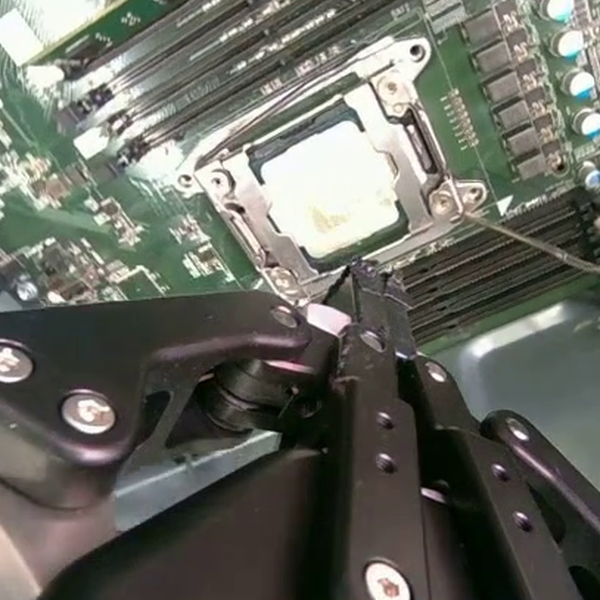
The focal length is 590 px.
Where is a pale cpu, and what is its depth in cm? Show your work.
Location: (326, 186)
Edge pixels: (273, 220), (386, 163)
Apparent size = √((386 - 273)² + (220 - 163)²) = 127 px
Actual size ≈ 4.7 cm
Depth = focal length × actual size / apparent size = 590 × 4.7 / 127 = 21.8 cm
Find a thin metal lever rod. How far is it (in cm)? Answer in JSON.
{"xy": [552, 251], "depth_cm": 23.3}
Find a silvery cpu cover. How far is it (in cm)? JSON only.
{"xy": [243, 204], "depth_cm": 21.7}
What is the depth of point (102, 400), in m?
0.072
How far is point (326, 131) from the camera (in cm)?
20.2
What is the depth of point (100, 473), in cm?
6.7
